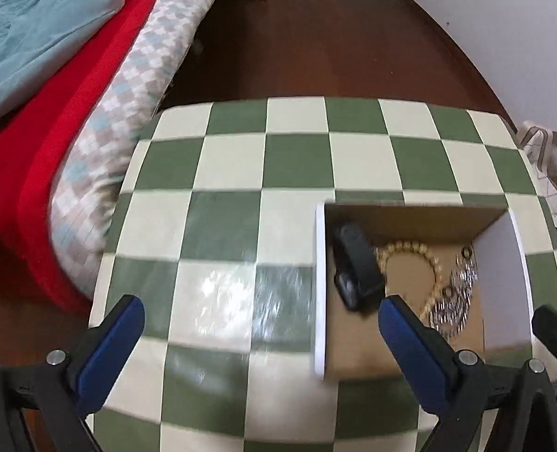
The camera is separated from the point at [88, 123] by 323 millimetres.
The distance between the lens and the point at [292, 62] is 1076 millimetres.
The point at [53, 266] appears at a camera distance of 282 millimetres.
